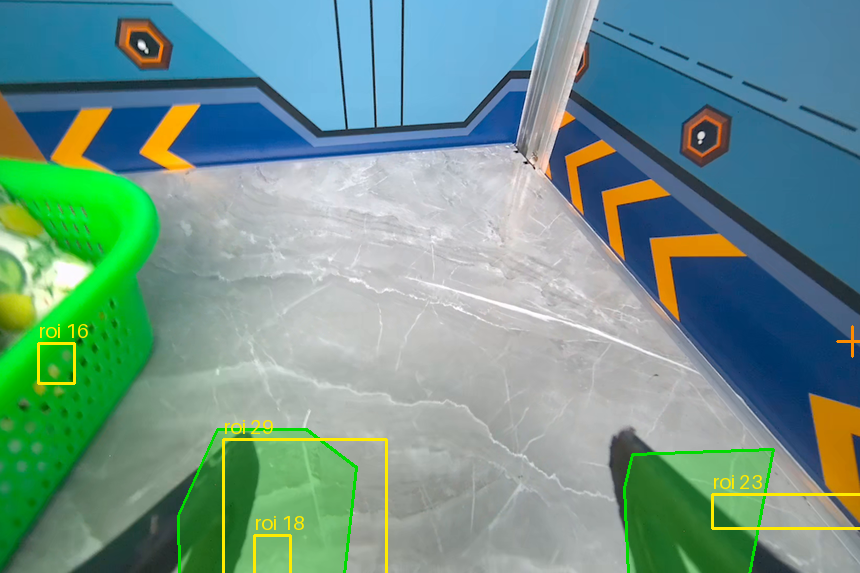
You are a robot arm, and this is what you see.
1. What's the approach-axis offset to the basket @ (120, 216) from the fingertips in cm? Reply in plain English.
The along-axis distance from the fingertips to the basket @ (120, 216) works out to 12.8 cm.
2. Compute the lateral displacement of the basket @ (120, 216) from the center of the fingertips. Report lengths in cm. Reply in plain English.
The lateral offset of the basket @ (120, 216) from the gripper fingertips is 17.6 cm to the left.
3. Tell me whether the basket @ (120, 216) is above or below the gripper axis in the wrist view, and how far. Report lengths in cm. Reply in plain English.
In the tool frame, the up-or-down offset from the tool line to the basket @ (120, 216) is 1.1 cm up.
